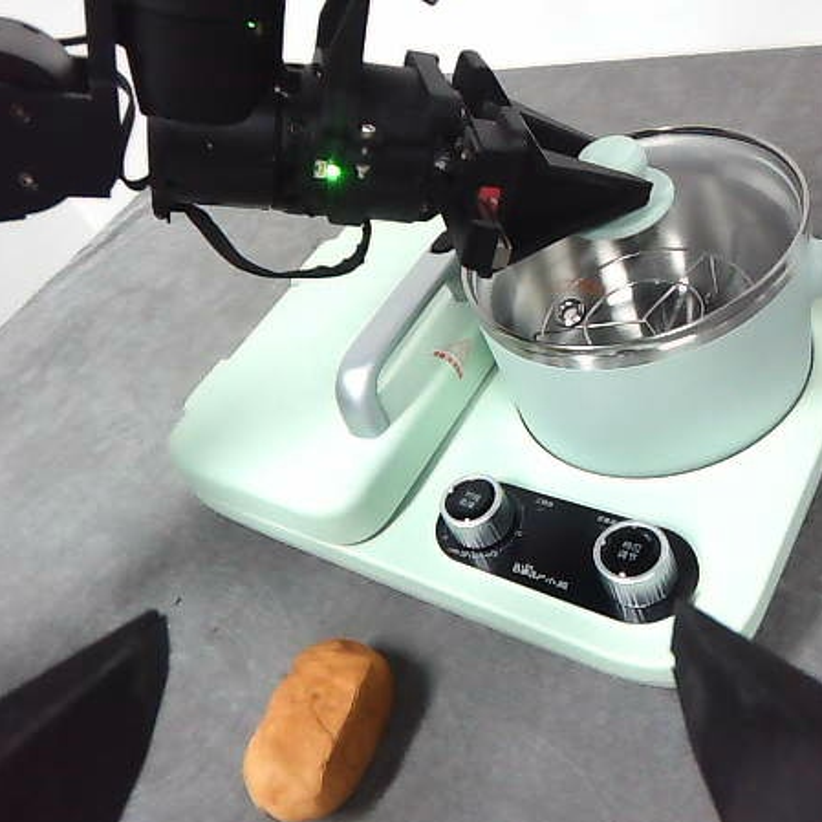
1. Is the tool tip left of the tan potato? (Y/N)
N.
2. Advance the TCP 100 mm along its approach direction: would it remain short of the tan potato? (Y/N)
Y.
